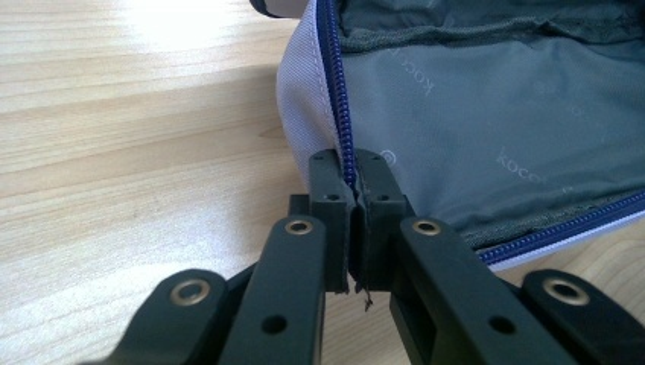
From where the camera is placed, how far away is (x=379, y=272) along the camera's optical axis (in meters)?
0.084

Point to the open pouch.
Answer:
[487,114]

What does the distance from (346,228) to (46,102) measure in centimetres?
19.2

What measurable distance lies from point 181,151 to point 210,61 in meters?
0.076

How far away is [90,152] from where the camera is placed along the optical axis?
17.4 cm

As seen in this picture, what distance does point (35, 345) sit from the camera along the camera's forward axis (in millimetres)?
132

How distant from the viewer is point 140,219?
16.7 centimetres

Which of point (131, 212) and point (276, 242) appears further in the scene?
point (131, 212)

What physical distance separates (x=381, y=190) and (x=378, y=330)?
125 millimetres

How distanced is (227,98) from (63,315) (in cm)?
14.6

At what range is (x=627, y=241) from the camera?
282 mm

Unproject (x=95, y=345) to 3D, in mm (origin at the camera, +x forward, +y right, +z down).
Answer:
(138, -95, 69)

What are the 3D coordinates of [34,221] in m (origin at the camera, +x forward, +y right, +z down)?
(0.152, -0.133, 0.018)

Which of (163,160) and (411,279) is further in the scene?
(163,160)

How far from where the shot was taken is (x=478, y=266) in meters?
0.062

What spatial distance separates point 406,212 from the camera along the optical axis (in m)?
0.080

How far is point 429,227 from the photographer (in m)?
0.076

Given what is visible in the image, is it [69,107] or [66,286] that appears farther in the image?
[69,107]
